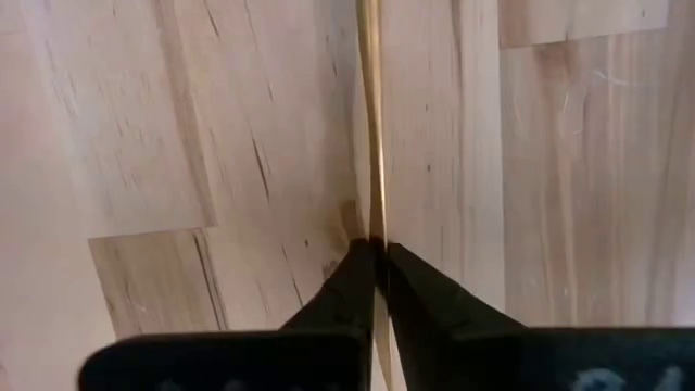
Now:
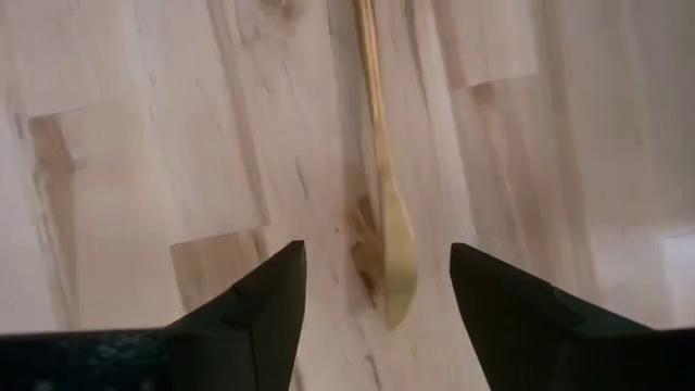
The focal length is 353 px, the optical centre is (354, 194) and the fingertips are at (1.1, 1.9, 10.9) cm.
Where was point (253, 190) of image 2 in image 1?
[194, 178]
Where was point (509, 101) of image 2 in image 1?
[600, 70]
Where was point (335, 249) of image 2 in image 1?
[302, 265]
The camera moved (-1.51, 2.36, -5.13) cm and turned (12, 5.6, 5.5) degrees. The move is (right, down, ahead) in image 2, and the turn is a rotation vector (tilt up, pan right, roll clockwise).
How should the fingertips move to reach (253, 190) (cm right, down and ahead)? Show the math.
Same point in image 1: (194, 178)
Lens distortion: small
With the camera's turn undone = (194, 178) rotated by (-12, -5.6, -5.5) degrees = (150, 272)
Parallax in x = 150 − 253 = -103 px
Pixels from centre = 150 − 354 = -204 px
Depth = (focal length × move right − pixels from centre × move ahead) / parallax = (353 × (-1.51) − (-204) × (-5.13)) / (-103) = (-533.03 − 1046.52) / (-103) = -1579.55 / (-103) = 15.3 cm
Right of the camera = (x − centre x) × depth / focal length = (253 − 354) × 15.3 / 353 = -4.4 cm
Down from the camera = (y − centre y) × depth / focal length = (190 − 194) × 15.3 / 353 = -0.2 cm
From the fingertips = (right, down, depth) − fingertips = (-4.4, -0.2, 15.3) − (1.1, 1.9, 10.9) = (-5.5, -2.1, 4.4) cm
Between the fingers? no
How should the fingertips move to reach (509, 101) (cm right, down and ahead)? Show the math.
Same point in image 1: (600, 70)
Lens distortion: small
With the camera's turn undone = (600, 70) rotated by (-12, -5.6, -5.5) degrees = (533, 134)
Parallax in y = 134 − 101 = 33 px
Pixels from centre = 134 − 194 = -60 px
Depth = (focal length × move down − pixels from centre × move ahead) / parallax = (353 × 2.36 − (-60) × (-5.13)) / 33 = (833.08 − 307.8) / 33 = 525.28 / 33 = 15.9 cm
Right of the camera = (x − centre x) × depth / focal length = (509 − 354) × 15.9 / 353 = 7.0 cm
Down from the camera = (y − centre y) × depth / focal length = (101 − 194) × 15.9 / 353 = -4.2 cm
From the fingertips = (right, down, depth) − fingertips = (7.0, -4.2, 15.9) − (1.1, 1.9, 10.9) = (5.9, -6.1, 5.0) cm
Between the fingers? no
